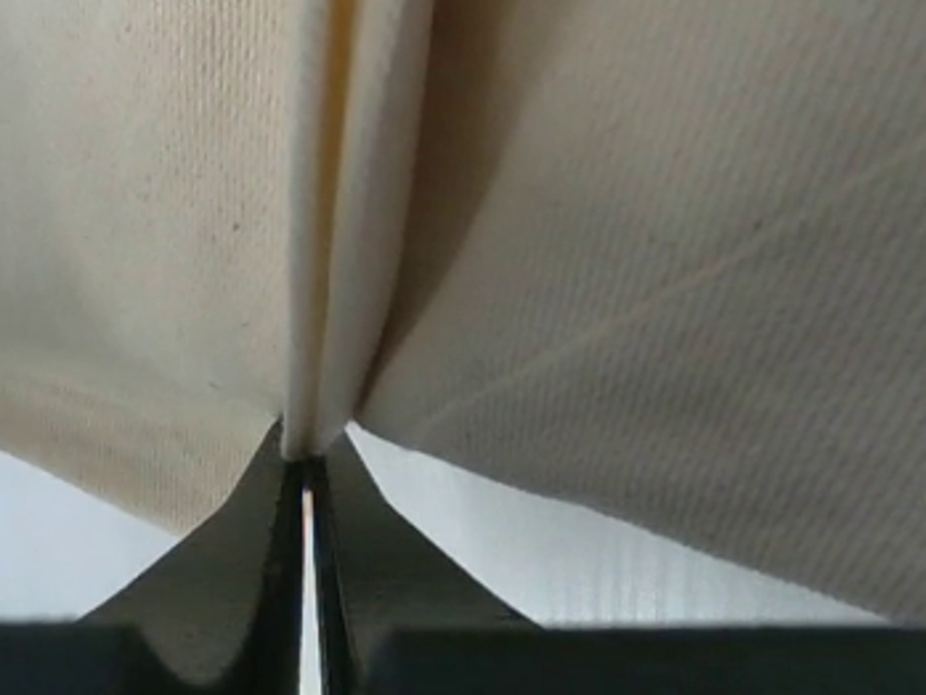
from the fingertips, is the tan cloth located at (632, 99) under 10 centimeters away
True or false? True.
